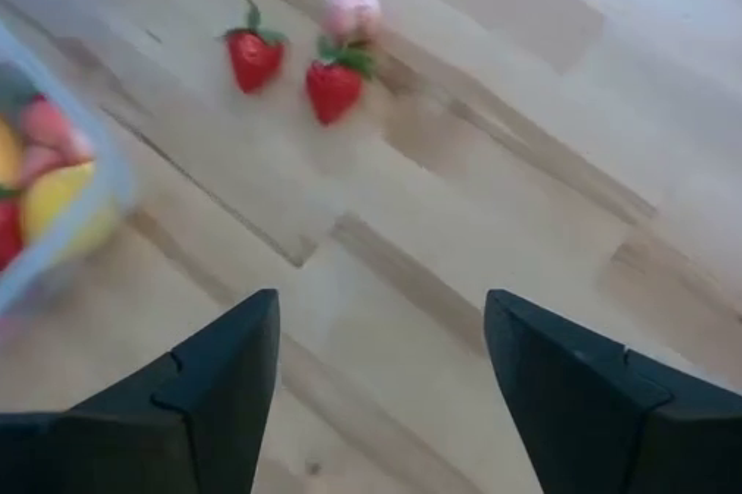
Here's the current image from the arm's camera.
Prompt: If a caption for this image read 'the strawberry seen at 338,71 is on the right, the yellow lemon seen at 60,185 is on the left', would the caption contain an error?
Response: no

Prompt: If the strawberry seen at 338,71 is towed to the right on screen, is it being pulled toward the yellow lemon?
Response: no

